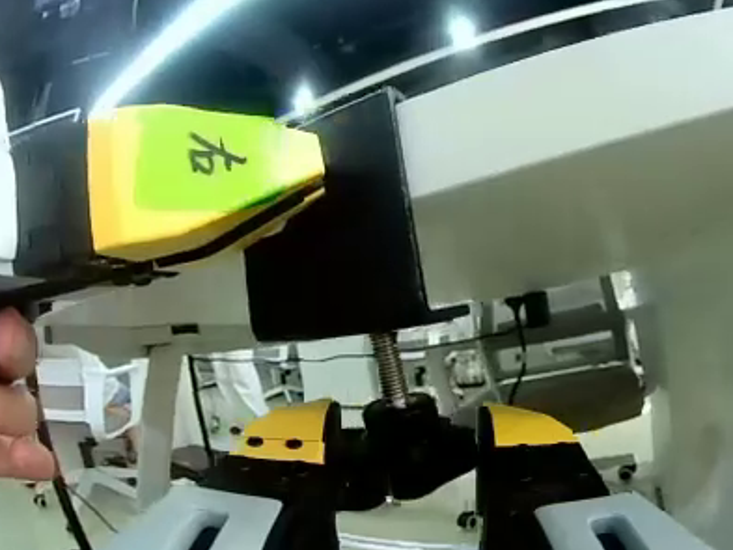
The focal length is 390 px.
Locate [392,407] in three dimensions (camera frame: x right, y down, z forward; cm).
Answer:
(0.6, 3.6, 10.4)

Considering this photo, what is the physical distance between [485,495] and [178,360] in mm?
627

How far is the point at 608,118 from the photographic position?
0.061 m

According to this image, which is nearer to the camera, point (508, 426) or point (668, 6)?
point (508, 426)

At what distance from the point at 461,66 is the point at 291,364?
3.143 metres

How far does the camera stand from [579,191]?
0.290 feet

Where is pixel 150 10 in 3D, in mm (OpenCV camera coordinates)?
(-1737, -1887, 2158)

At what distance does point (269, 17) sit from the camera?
8.310 feet

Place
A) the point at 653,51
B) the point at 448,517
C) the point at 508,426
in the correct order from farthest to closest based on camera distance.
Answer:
the point at 448,517, the point at 508,426, the point at 653,51

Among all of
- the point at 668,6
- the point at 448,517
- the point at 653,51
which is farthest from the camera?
the point at 668,6

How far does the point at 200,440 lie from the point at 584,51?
2.334 metres

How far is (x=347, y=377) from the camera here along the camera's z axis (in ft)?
10.142

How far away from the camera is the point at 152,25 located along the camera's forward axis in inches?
90.84

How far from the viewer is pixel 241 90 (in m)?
3.342

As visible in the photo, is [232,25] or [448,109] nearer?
[448,109]

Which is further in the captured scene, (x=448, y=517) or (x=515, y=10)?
(x=515, y=10)

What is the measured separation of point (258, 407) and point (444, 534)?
5.307 ft

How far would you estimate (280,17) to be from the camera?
254.8 cm

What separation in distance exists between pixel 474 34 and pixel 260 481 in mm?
3454

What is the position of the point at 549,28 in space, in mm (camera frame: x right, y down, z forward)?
(1533, -2070, 2609)

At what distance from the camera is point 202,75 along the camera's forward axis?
3.047 m

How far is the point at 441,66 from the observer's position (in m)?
3.118

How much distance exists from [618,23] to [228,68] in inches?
139.76
